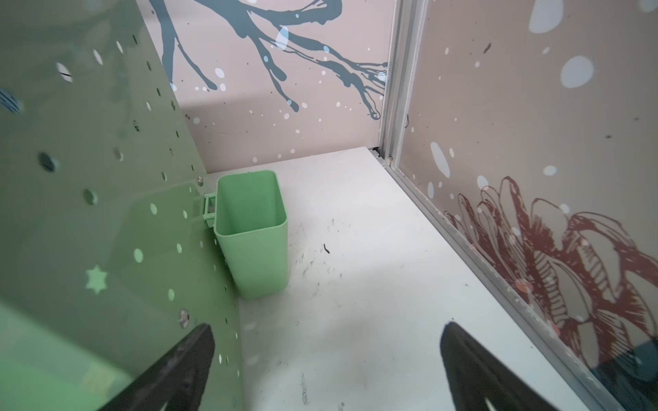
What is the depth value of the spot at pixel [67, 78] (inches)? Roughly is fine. 3 inches
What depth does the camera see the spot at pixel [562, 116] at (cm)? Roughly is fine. 22 centimetres
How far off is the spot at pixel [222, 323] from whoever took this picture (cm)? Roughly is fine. 18 centimetres
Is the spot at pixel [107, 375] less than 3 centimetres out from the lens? no
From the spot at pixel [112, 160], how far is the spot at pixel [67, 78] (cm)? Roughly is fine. 3 centimetres
